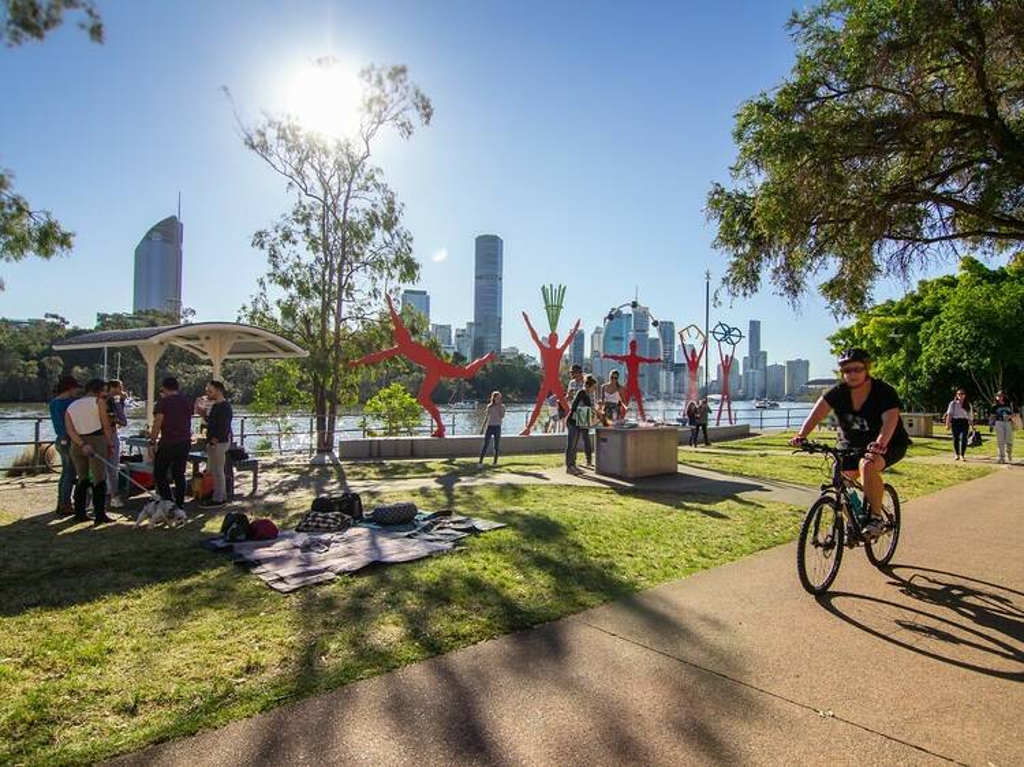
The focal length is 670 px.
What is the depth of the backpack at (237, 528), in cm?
619.1
